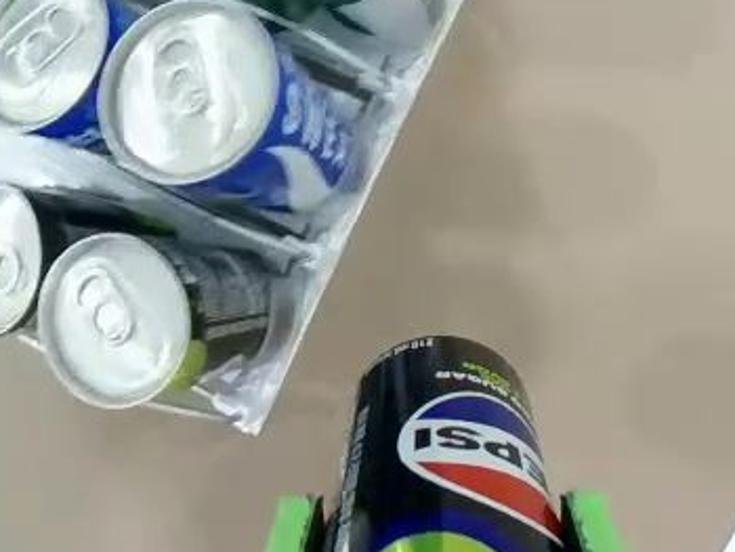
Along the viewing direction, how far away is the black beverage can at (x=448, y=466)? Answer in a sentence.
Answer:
The range from the camera to the black beverage can at (x=448, y=466) is 13.5 cm.
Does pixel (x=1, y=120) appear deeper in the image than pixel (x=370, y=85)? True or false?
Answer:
False
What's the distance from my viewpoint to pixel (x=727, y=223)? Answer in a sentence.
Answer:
From the viewpoint of this photo, pixel (x=727, y=223) is 30.7 cm away.
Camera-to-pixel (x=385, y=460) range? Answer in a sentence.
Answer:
Relative to the camera, pixel (x=385, y=460) sits at a depth of 14.3 cm.
